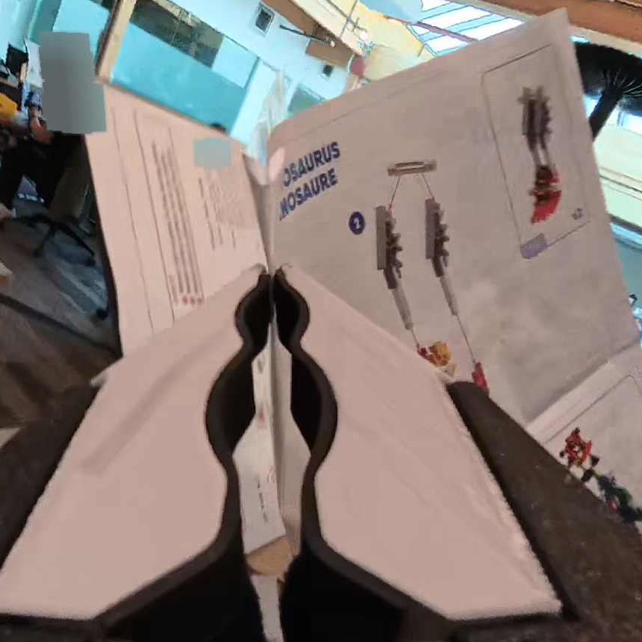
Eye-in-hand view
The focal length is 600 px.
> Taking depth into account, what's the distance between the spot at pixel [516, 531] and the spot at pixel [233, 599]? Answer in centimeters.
They're about 3.6 centimeters apart.
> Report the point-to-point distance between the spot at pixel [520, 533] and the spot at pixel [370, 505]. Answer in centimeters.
1.8 centimeters
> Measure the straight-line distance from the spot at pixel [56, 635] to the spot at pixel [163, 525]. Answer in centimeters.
Around 1.6 centimeters, point to point.
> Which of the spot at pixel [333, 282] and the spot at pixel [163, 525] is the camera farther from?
The spot at pixel [333, 282] is the more distant one.
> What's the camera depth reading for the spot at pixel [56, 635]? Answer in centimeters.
It's roughly 5.9 centimeters from the lens.
